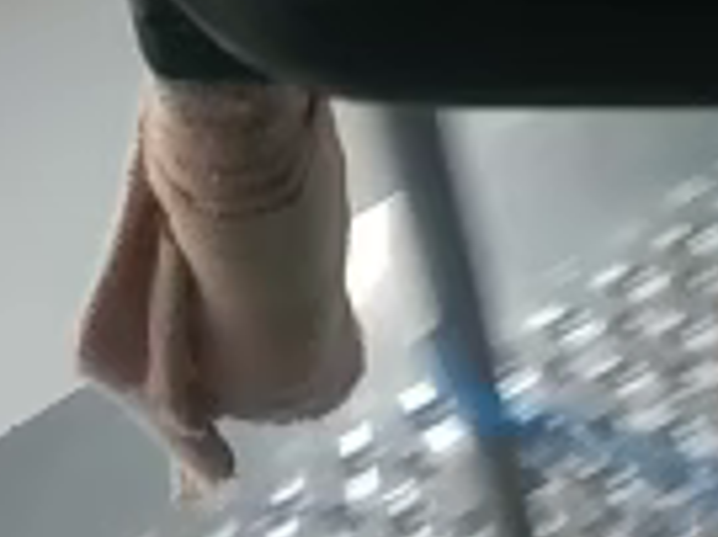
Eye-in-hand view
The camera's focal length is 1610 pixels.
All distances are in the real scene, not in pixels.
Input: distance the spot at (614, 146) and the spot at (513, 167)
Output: 0.027m
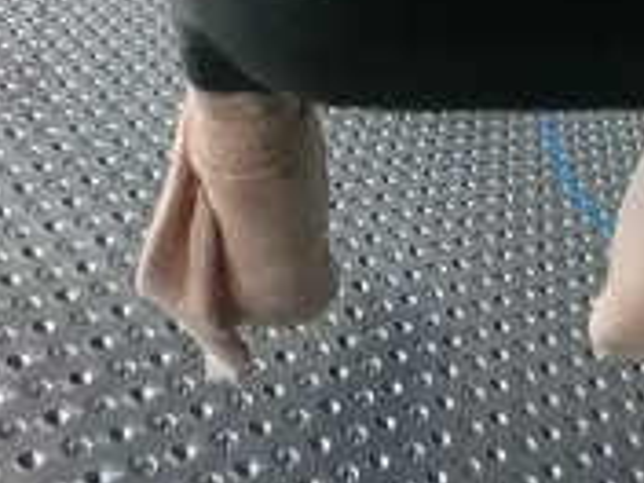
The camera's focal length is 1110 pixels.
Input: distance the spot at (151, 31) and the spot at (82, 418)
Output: 0.323m
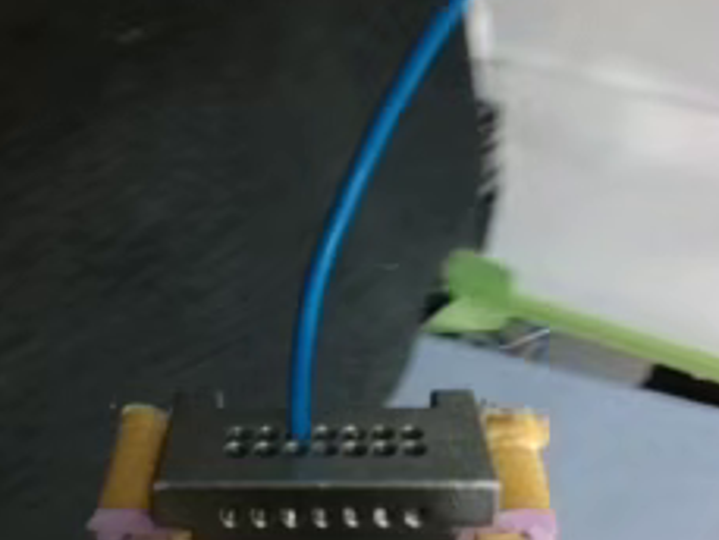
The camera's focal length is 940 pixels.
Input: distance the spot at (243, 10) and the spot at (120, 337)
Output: 0.192m
